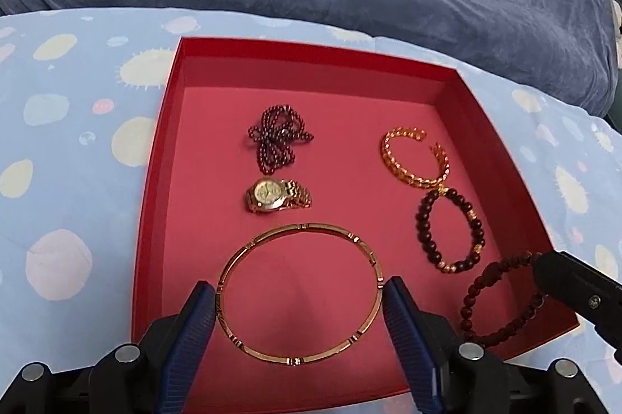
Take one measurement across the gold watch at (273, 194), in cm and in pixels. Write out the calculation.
Physical size ≈ 4.1 cm
Edge pixels: (245, 194), (310, 194)
Size in pixels = 310 - 245 = 65 px
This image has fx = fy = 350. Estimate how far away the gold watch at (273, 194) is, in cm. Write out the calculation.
Depth = focal length × physical size / size in pixels = 350 × 4.1 / 65 = 22.1 cm
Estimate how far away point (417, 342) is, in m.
0.082
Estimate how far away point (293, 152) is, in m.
0.249
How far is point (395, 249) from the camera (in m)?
0.218
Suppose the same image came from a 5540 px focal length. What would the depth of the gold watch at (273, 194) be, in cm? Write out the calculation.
Depth = focal length × physical size / size in pixels = 5540 × 4.1 / 65 = 349.4 cm
